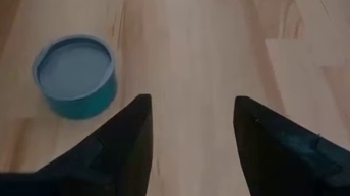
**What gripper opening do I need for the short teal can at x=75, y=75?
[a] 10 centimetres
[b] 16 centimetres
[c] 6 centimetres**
c

